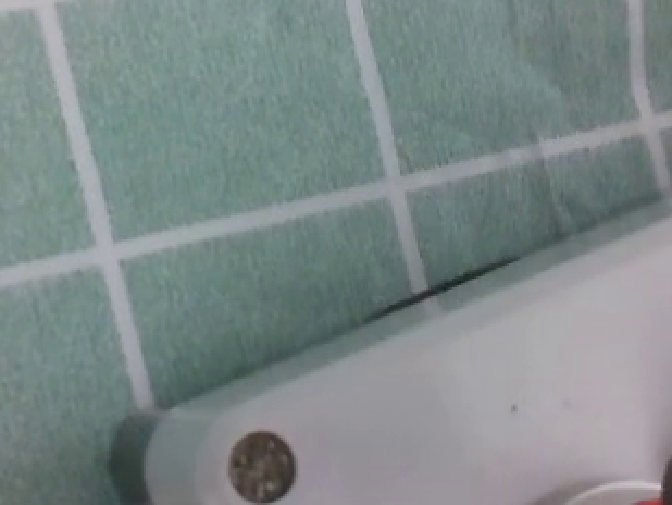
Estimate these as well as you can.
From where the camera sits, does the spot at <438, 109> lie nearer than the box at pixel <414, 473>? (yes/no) no
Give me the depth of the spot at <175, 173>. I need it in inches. 7.5 in
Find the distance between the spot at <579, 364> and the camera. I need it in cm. 13.5 cm
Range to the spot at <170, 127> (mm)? 191 mm
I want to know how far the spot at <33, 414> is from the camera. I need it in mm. 181 mm
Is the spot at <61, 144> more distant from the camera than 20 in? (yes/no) no
